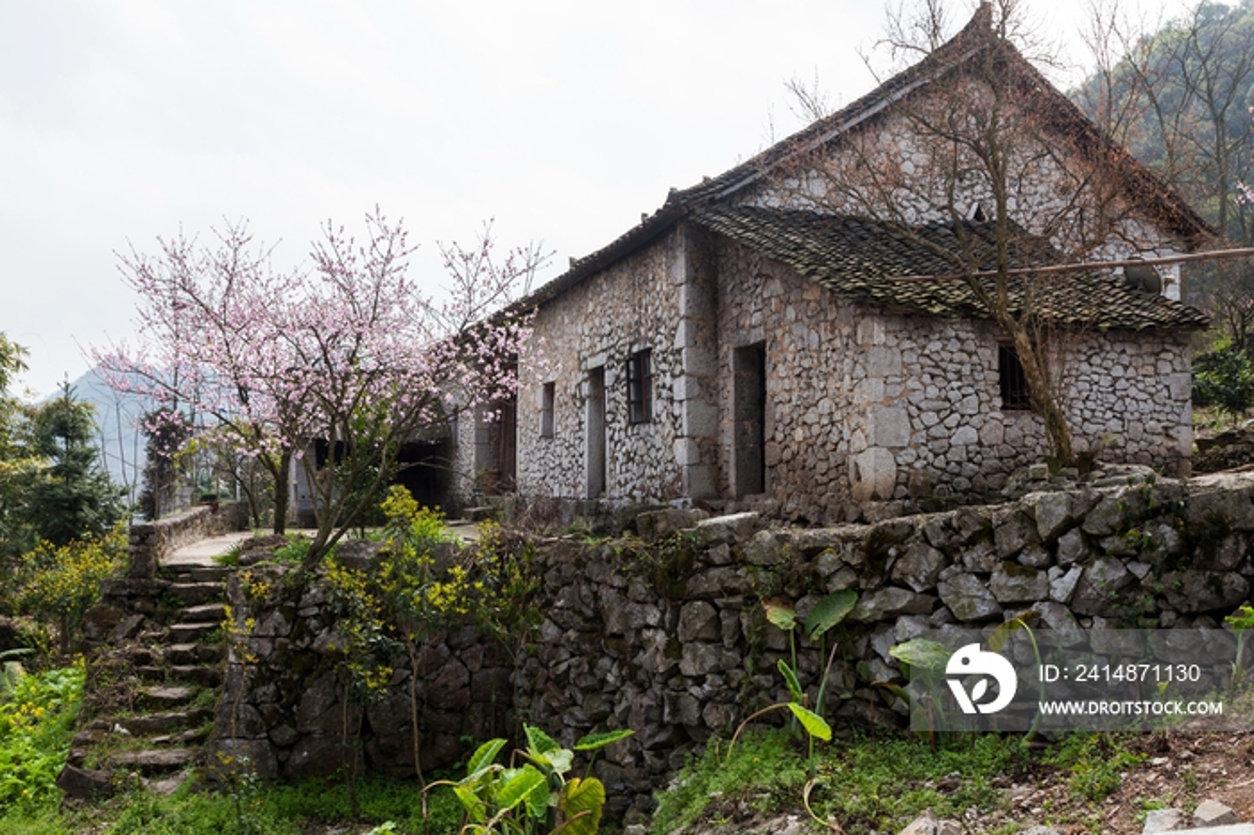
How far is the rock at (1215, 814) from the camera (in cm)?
297.5
